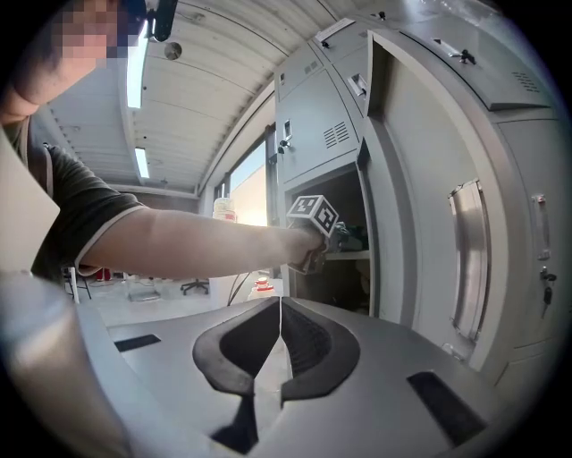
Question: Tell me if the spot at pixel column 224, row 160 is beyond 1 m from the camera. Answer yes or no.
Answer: yes

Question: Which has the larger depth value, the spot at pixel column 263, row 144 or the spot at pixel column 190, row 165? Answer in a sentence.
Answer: The spot at pixel column 190, row 165, it's more distant.

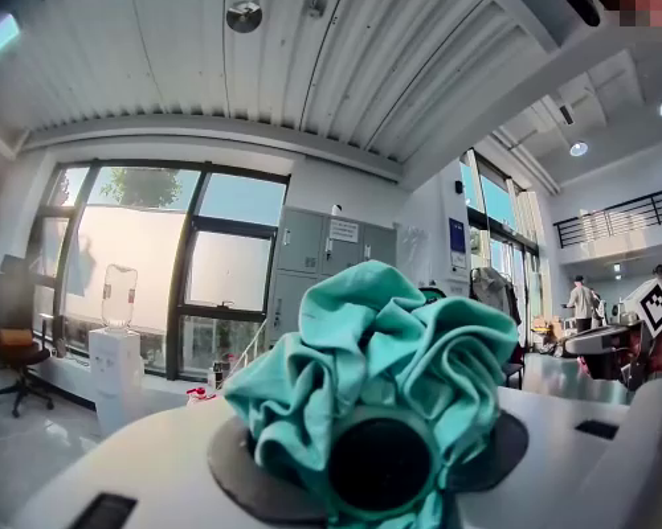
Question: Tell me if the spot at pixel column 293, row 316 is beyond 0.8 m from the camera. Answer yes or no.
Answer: yes

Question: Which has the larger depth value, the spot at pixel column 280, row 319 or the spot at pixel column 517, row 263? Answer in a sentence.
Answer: The spot at pixel column 517, row 263, it's more distant.

